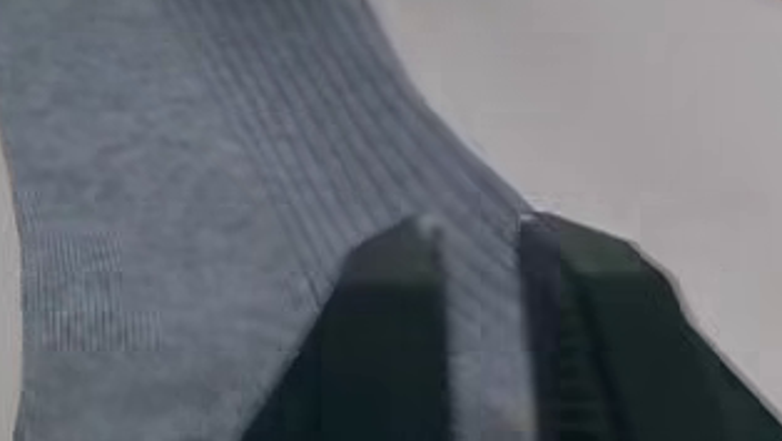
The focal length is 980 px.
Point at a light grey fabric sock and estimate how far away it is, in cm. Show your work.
Pixel: (215, 125)
Endpoints: (23, 260), (514, 195)
Apparent size = √((514 − 23)² + (260 − 195)²) = 495 px
Real size ≈ 8.4 cm
Distance from the camera = focal length × real size / apparent size = 980 × 8.4 / 495 = 16.6 cm
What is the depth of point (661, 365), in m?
0.070
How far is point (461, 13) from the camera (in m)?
0.214
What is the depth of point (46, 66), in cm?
19.2
